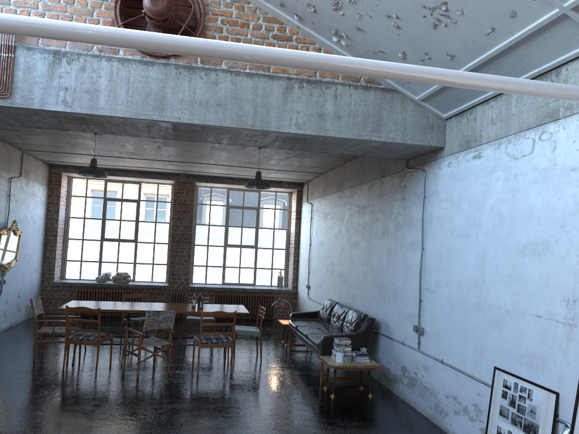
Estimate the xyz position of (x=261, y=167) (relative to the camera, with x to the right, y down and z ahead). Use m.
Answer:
(-0.66, -1.17, 11.88)

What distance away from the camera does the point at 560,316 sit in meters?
4.20

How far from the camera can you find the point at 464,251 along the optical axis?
5727 millimetres

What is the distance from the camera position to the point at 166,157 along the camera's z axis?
11.2m

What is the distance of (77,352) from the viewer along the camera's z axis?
8.88 m

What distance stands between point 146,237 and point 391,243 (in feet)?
28.5

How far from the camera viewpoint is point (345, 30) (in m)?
5.61

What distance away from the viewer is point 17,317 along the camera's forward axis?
1139 cm

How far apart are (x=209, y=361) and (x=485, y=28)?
22.3ft

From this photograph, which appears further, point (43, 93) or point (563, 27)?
point (43, 93)

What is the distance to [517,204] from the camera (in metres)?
4.84

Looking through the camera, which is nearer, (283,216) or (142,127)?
(142,127)

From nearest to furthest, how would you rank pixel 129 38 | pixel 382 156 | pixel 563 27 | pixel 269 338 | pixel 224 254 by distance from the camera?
pixel 129 38 < pixel 563 27 < pixel 382 156 < pixel 269 338 < pixel 224 254

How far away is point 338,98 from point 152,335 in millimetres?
7111

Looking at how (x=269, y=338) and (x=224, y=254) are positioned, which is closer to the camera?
(x=269, y=338)

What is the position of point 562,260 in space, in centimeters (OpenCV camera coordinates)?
(229, 37, 421)

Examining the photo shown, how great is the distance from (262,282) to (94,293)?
4.69 m

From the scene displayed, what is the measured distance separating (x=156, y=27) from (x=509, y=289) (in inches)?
187

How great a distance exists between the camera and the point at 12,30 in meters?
2.42

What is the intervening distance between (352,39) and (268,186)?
405 cm

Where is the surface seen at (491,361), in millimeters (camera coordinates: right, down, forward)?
(2053, 1477, 5107)

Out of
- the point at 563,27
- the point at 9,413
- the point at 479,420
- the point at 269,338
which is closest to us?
the point at 563,27

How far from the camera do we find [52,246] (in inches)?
518
